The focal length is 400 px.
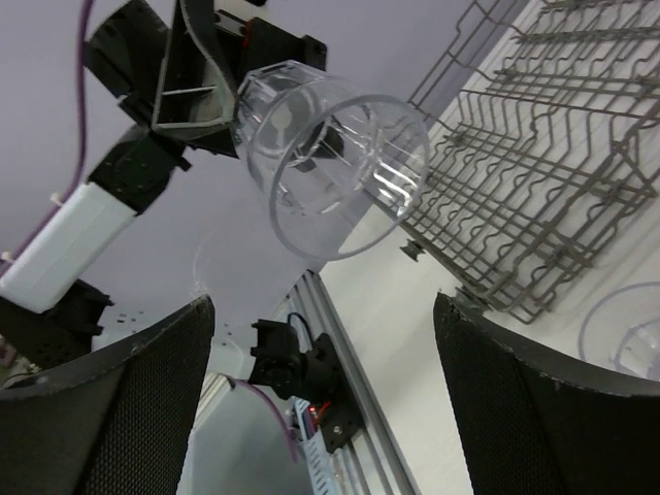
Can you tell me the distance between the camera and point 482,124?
0.629 m

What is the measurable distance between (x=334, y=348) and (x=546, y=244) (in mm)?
352

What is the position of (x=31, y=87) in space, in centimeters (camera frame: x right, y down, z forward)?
(-46.0, -25.0, 61.8)

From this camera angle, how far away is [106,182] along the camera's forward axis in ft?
1.206

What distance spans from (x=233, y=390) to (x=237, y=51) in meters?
0.767

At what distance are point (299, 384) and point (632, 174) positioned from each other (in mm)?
459

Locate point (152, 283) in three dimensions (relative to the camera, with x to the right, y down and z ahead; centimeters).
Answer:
(-35.6, 7.0, 81.3)

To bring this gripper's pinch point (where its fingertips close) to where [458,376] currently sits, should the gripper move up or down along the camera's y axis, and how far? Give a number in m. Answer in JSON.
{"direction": "down", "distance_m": 0.019}

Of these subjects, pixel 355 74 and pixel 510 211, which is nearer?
pixel 510 211

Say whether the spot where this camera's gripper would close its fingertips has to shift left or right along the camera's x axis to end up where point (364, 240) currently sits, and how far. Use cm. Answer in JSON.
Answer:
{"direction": "right", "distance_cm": 2.0}

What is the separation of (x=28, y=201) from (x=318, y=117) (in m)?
0.735

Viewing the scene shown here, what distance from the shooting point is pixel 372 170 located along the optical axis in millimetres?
198

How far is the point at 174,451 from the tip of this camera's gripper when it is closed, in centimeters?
6.6

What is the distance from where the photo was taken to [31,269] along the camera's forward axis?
15.69 inches

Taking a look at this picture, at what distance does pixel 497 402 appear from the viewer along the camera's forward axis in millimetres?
95

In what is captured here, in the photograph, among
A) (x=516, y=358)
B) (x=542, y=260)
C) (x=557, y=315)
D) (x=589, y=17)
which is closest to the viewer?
(x=516, y=358)

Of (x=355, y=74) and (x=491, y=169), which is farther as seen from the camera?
(x=355, y=74)

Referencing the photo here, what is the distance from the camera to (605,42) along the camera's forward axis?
0.509 meters

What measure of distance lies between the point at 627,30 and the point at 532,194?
233mm

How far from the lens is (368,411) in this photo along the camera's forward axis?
1.736ft

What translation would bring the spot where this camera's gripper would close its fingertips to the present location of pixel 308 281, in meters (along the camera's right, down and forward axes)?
(-0.038, 0.047, 0.695)

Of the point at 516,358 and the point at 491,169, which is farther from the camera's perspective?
the point at 491,169

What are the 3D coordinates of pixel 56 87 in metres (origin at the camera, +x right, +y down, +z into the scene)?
(-0.427, -0.254, 0.626)

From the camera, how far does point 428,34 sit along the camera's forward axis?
2.398 feet

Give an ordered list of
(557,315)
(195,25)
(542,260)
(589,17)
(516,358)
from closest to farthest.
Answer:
(516,358)
(195,25)
(557,315)
(542,260)
(589,17)

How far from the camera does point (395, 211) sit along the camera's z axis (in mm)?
195
